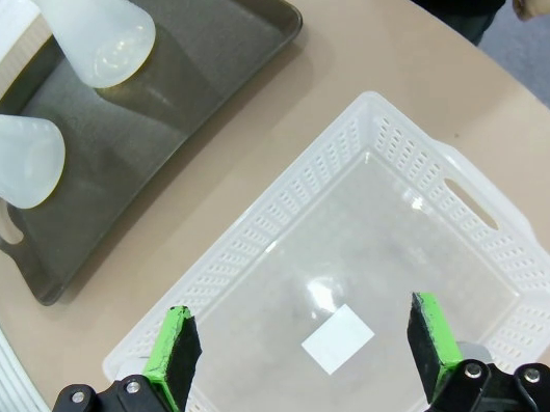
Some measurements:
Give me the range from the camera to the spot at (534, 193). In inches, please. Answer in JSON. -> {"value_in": 11.0}
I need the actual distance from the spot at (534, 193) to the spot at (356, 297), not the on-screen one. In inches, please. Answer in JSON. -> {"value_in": 7.4}
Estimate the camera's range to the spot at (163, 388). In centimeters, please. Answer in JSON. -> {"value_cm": 10.1}
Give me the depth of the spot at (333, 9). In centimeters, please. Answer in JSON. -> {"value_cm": 34.9}
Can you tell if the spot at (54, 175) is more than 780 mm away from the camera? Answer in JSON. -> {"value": false}
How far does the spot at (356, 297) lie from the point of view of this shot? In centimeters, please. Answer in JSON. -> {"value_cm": 29.6}
